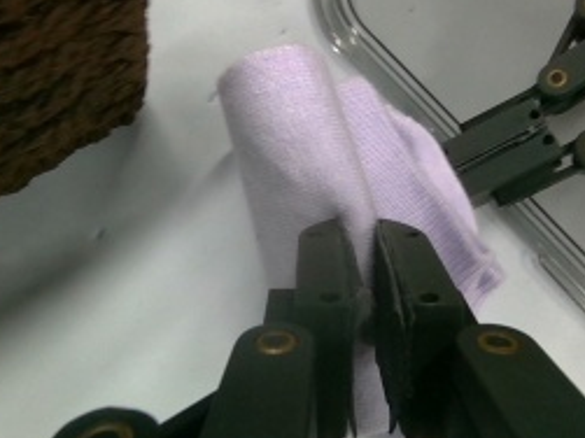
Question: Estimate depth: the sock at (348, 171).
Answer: 9.6 centimetres

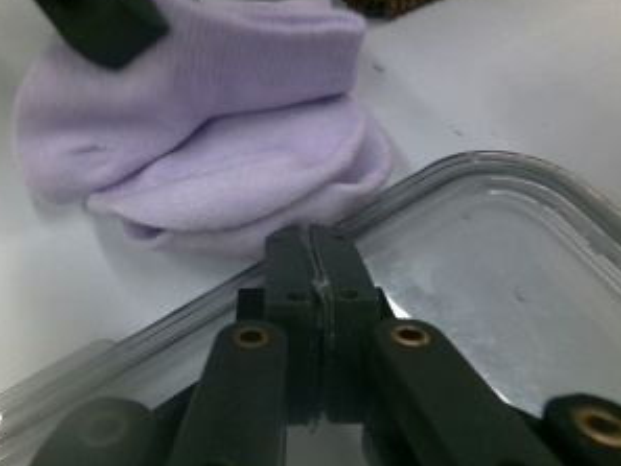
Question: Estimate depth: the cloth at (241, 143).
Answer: 11.0 centimetres

